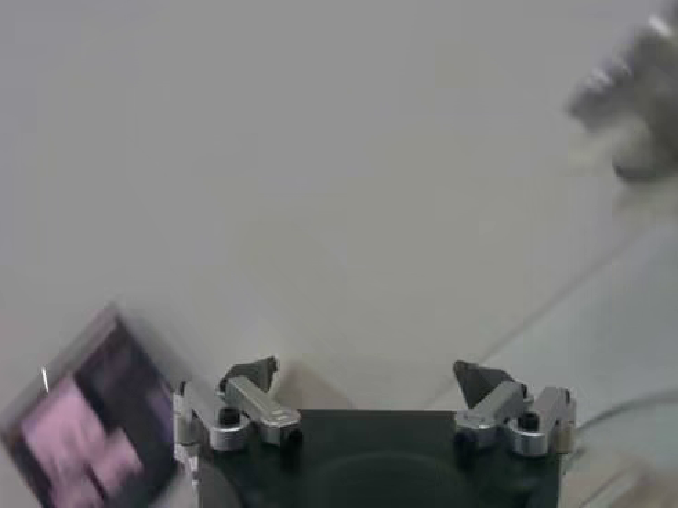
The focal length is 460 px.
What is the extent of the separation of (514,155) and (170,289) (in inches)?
22.69

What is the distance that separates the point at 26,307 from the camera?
2.678 feet

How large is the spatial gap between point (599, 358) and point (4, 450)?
1.02 metres

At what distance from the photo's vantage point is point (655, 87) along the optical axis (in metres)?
0.30

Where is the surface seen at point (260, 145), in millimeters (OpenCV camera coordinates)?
(-121, -166, 701)

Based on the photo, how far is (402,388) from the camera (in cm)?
70.6

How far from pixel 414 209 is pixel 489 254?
0.13 m

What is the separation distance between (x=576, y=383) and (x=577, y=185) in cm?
29.1

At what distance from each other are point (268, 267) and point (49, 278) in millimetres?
405

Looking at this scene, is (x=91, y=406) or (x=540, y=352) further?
(x=91, y=406)

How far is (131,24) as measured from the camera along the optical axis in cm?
71.1

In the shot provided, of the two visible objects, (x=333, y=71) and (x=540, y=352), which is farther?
(x=333, y=71)

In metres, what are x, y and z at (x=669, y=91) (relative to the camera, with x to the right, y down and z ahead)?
(0.217, -0.106, 0.291)

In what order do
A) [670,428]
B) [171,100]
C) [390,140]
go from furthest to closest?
[171,100]
[390,140]
[670,428]

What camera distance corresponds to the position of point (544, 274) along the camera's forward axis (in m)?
0.65

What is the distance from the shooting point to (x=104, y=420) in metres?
0.78

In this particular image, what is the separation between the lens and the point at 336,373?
72.3cm

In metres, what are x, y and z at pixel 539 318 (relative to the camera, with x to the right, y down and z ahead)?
(0.288, 0.092, 0.644)

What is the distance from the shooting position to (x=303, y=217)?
2.302ft

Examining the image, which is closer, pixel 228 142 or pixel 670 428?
pixel 670 428

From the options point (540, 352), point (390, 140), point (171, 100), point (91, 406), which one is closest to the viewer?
point (540, 352)

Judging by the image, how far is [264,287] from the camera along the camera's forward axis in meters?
0.73

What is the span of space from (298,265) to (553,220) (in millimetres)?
380
